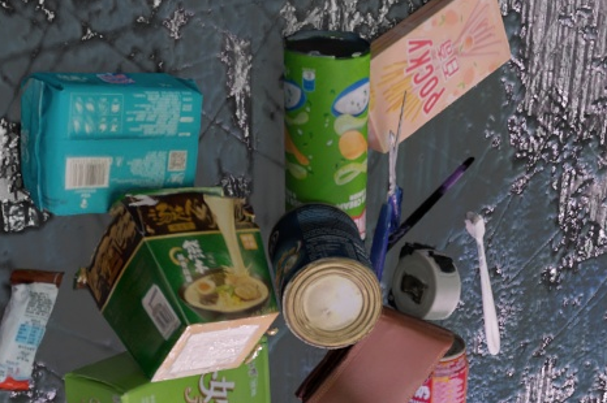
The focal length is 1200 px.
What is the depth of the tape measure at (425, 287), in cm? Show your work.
Opposite edges: (424, 244), (424, 320)
True span parallel to the image plane ≈ 7.0 cm
Span in pixels = 320 - 244 = 76 px
Distance from the camera = focal length × true span / span in pixels = 1200 × 7.0 / 76 = 110.5 cm
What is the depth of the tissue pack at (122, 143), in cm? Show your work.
Opposite edges: (20, 141), (199, 141)
True span parallel to the image plane ≈ 12.7 cm
Span in pixels = 199 - 20 = 179 px
Distance from the camera = focal length × true span / span in pixels = 1200 × 12.7 / 179 = 85.1 cm
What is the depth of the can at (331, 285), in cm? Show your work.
Opposite edges: (326, 204), (327, 350)
True span parallel to the image plane ≈ 11.1 cm
Span in pixels = √((327 - 326)² + (350 - 204)²) = 146 px
Distance from the camera = focal length × true span / span in pixels = 1200 × 11.1 / 146 = 91.2 cm
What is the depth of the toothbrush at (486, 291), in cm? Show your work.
Opposite edges: (473, 213), (492, 354)
True span parallel to the image plane ≈ 14.3 cm
Span in pixels = √((492 - 473)² + (354 - 213)²) = 142 px
Distance from the camera = focal length × true span / span in pixels = 1200 × 14.3 / 142 = 120.8 cm
